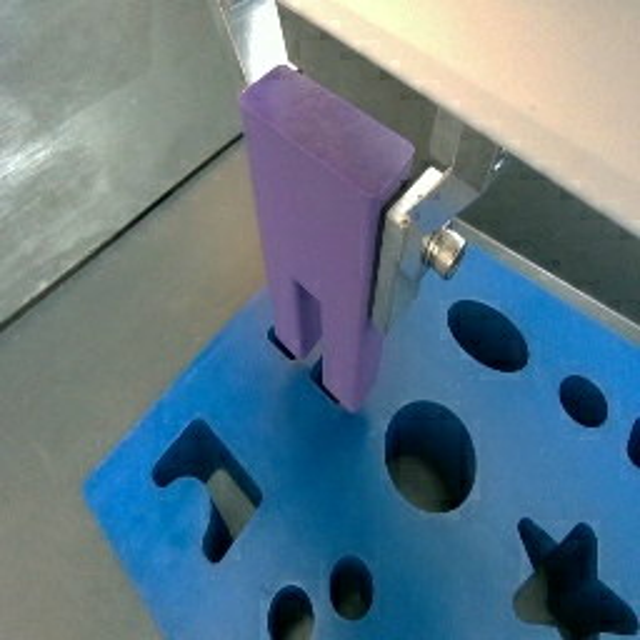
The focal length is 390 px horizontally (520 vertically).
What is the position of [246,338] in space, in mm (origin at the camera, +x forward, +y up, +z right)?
(225, -8, -38)

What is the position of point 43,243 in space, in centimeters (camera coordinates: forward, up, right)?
(31.5, 4.7, -22.0)

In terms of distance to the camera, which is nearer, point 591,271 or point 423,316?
point 423,316

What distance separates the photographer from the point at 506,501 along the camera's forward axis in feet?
0.570

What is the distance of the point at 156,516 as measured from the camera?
0.179 meters

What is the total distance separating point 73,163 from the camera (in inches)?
12.98

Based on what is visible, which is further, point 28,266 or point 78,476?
point 28,266

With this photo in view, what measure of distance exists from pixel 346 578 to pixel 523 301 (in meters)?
0.153

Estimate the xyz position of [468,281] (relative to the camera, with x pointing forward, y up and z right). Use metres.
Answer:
(0.235, 0.018, 0.094)

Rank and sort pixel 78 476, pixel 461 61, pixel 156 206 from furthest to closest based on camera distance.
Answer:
pixel 156 206 → pixel 78 476 → pixel 461 61

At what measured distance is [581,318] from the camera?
218 mm

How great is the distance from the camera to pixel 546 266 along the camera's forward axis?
0.300 metres

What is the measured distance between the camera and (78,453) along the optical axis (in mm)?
250

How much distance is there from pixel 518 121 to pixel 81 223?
352mm

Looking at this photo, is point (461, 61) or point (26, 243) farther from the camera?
point (26, 243)

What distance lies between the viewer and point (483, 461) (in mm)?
183

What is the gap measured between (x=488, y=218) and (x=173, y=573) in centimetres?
29.1

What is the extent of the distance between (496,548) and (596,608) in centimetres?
4.6

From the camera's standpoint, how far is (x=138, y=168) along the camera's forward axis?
0.355m

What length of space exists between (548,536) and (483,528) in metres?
0.027

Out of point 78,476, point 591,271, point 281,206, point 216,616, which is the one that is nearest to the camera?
point 281,206

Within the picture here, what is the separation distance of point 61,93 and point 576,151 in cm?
39.0

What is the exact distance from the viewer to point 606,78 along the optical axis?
0.061m
